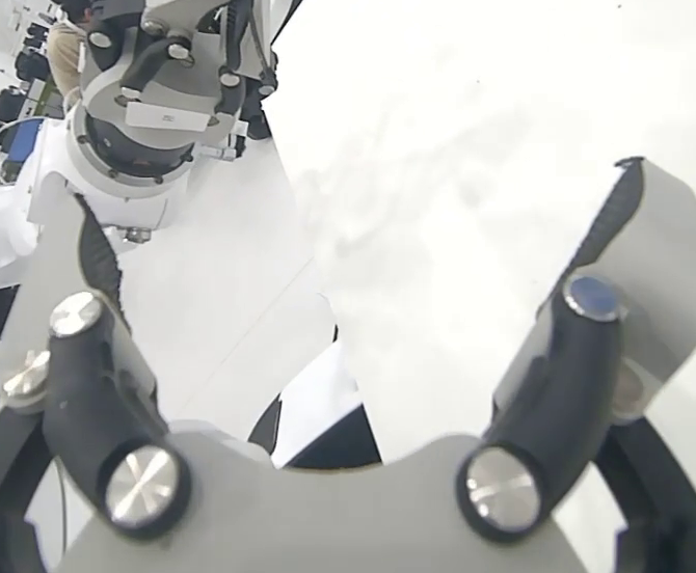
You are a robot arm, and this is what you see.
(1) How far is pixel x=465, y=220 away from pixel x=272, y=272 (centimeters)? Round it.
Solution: 172 centimeters.
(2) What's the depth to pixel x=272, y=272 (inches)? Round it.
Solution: 78 inches.
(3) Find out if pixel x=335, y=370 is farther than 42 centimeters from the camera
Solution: Yes.
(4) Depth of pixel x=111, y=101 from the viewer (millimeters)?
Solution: 206 millimeters.
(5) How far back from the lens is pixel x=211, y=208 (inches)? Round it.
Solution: 99 inches.
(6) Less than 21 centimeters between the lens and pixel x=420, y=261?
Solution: No.
